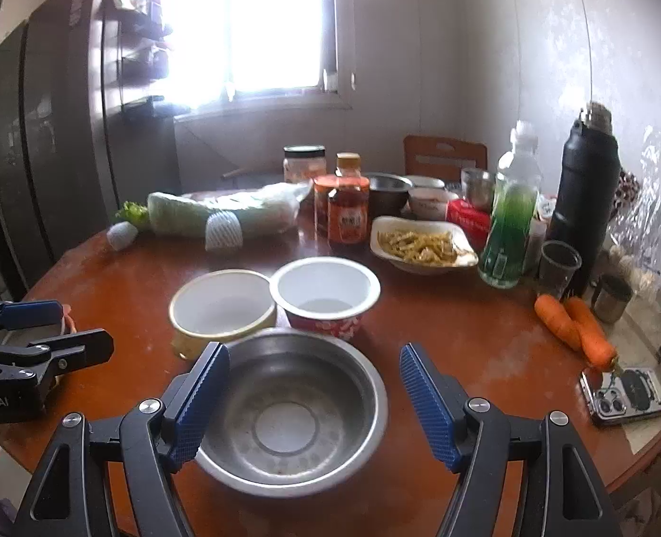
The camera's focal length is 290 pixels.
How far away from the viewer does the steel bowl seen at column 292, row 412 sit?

22.0 cm.

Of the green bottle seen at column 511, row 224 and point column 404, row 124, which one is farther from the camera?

Point column 404, row 124.

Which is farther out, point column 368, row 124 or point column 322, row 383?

Point column 368, row 124.

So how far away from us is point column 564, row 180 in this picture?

31.7 cm.

